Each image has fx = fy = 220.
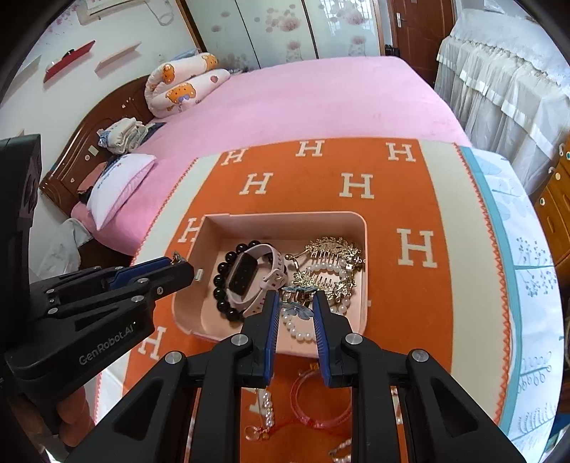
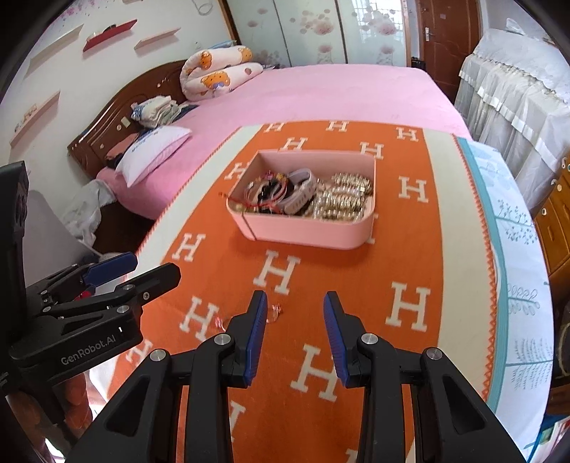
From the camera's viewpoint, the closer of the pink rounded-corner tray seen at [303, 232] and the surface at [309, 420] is the surface at [309, 420].
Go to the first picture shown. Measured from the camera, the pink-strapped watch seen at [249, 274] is 26.1 centimetres away.
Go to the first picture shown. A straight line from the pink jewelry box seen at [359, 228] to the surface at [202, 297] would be 21.2 centimetres long.
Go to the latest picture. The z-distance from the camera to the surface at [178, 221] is 38.0 centimetres.
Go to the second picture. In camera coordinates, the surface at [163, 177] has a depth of 83.0 centimetres.
